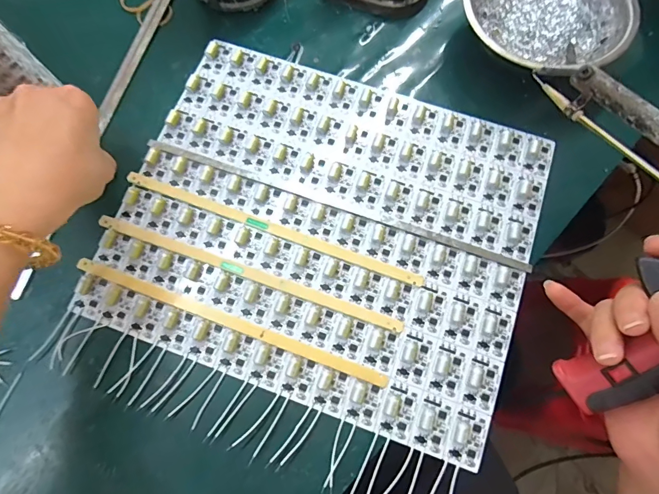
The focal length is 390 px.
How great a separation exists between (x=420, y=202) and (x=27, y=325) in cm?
29.3

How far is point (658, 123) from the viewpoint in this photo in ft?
0.70

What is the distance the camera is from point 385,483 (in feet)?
0.79

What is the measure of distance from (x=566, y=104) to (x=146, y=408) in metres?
0.33

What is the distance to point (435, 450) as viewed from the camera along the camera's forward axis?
0.809 feet

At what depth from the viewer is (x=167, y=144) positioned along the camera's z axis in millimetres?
306

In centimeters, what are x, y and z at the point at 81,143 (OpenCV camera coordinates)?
(-15.0, -6.2, 23.7)

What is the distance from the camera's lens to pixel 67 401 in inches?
10.24

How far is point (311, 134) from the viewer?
0.31 meters

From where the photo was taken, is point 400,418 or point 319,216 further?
point 319,216

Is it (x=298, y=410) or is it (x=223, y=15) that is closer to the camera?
(x=298, y=410)

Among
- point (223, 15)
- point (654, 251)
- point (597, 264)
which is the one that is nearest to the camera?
point (654, 251)

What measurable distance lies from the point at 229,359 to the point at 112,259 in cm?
11.4

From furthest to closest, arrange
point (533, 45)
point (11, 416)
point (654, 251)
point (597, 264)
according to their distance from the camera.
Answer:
1. point (597, 264)
2. point (533, 45)
3. point (11, 416)
4. point (654, 251)

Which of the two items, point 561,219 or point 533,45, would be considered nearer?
point 561,219

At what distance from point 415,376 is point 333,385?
0.177 ft

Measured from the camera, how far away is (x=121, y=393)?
25.8cm

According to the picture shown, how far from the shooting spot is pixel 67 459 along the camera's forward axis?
251 millimetres

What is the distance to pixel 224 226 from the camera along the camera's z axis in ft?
0.95

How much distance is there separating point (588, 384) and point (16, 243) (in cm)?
31.8

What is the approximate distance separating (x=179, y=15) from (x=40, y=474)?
0.37 metres

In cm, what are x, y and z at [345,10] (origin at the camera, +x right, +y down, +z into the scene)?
(1.4, -20.9, 34.7)

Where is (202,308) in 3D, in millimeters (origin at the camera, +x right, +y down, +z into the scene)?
(-88, 42, 273)
